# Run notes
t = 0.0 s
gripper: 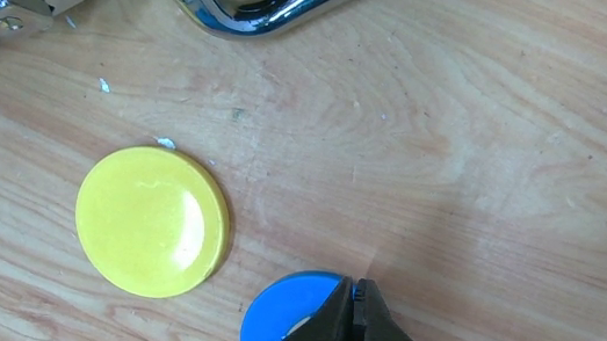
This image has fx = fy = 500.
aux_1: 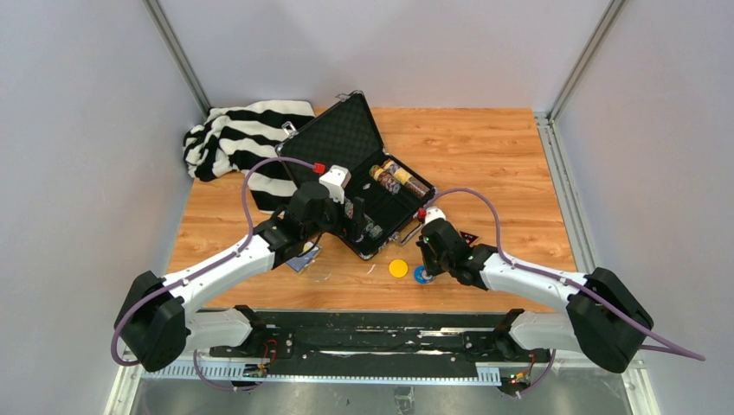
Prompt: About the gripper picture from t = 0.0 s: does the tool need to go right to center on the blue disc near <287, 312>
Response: nope

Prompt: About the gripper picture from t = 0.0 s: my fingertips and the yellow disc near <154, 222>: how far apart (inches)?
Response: 2.8

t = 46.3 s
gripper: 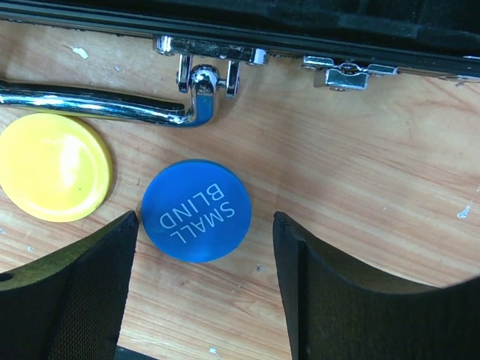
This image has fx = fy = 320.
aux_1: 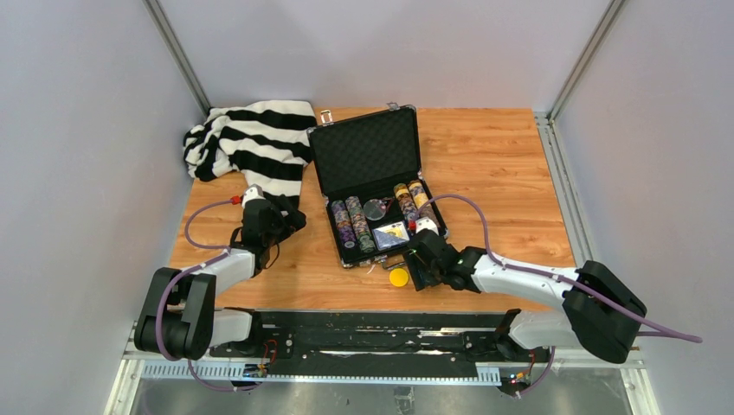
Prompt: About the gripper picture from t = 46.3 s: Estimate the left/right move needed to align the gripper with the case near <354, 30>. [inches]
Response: right: 1.7

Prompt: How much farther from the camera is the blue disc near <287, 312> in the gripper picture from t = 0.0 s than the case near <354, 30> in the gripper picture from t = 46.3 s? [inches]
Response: 2.9

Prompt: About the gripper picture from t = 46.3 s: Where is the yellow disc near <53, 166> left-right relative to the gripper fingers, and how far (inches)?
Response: left: 2.6

